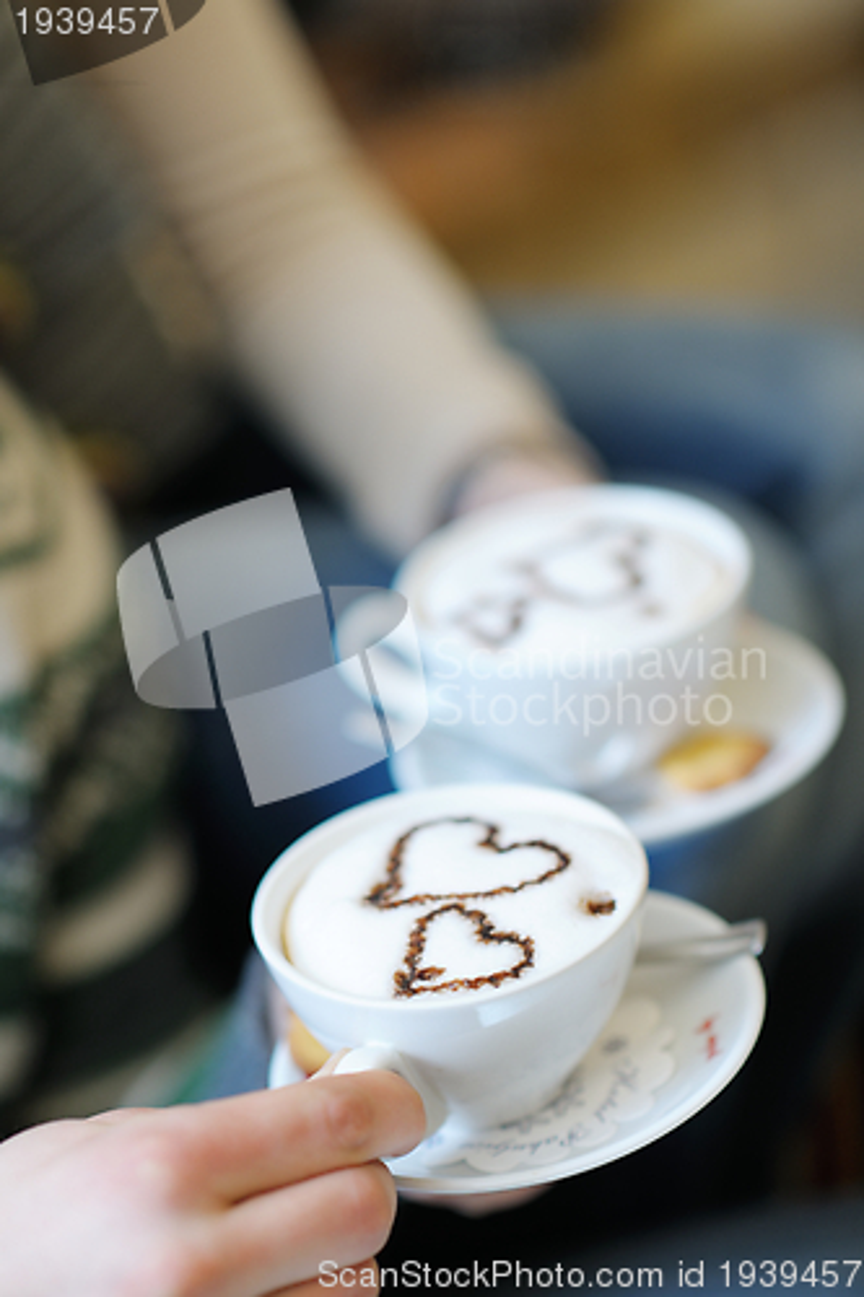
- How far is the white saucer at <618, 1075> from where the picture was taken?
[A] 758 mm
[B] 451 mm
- [B] 451 mm
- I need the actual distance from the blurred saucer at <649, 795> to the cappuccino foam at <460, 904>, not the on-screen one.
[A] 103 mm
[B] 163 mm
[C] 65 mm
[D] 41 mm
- [B] 163 mm
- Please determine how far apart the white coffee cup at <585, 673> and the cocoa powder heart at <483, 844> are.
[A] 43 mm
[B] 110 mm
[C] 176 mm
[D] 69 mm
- [B] 110 mm
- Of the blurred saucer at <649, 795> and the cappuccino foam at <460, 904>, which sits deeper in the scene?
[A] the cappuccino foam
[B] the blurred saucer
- [B] the blurred saucer
